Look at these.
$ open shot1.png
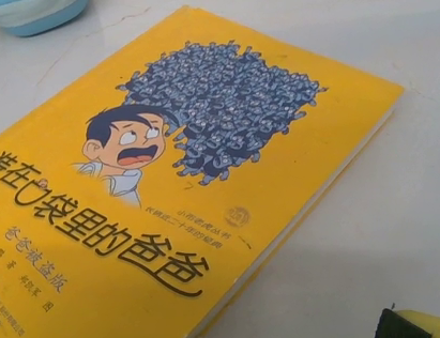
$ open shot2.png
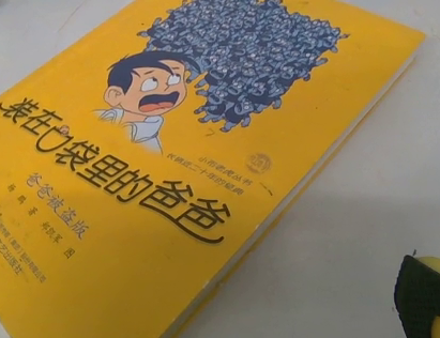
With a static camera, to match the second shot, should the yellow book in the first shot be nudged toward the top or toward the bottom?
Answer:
Toward the top.
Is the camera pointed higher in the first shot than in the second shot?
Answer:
Yes.
